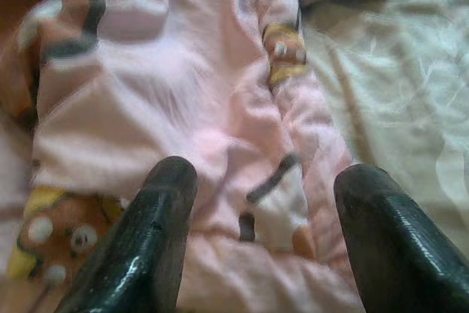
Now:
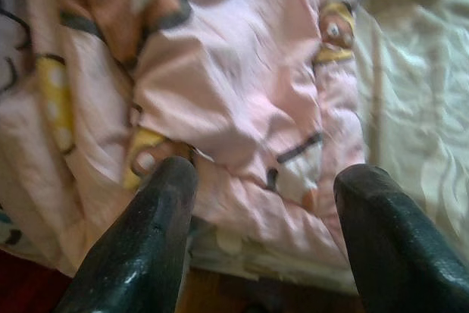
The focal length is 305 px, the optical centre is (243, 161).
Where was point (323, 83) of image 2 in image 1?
[284, 102]
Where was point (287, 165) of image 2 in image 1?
[263, 203]
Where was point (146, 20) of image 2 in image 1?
[36, 56]
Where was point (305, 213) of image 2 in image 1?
[303, 262]
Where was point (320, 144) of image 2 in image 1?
[297, 168]
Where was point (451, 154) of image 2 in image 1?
[463, 144]
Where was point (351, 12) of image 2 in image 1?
[296, 31]
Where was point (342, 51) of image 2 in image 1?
[296, 66]
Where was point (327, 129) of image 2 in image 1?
[302, 149]
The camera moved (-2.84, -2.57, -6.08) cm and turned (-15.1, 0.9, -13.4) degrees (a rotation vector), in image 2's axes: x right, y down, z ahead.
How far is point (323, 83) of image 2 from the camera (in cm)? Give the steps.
In image 1: (284, 102)
Lens distortion: small
Corrected for the turn = (284, 102) rotated by (15.1, -0.9, 13.4) degrees = (306, 25)
Parallax in y = 25 − 83 = -58 px
Pixels from centre = 25 − 161 = -136 px
Depth = (focal length × move down − pixels from centre × move ahead) ÷ parallax = (305 × (-2.57) − (-136) × (-6.08)) ÷ (-58) = (-783.85 − 826.88) ÷ (-58) = -1610.73 ÷ (-58) = 27.8 cm
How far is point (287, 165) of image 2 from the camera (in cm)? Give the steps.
In image 1: (263, 203)
Lens distortion: small
Corrected for the turn = (263, 203) rotated by (15.1, -0.9, 13.4) degrees = (257, 126)
Parallax in y = 126 − 165 = -39 px
Pixels from centre = 126 − 161 = -35 px
Depth = (focal length × move down − pixels from centre × move ahead) ÷ parallax = (305 × (-2.57) − (-35) × (-6.08)) ÷ (-39) = (-783.85 − 212.8) ÷ (-39) = -996.65 ÷ (-39) = 25.6 cm
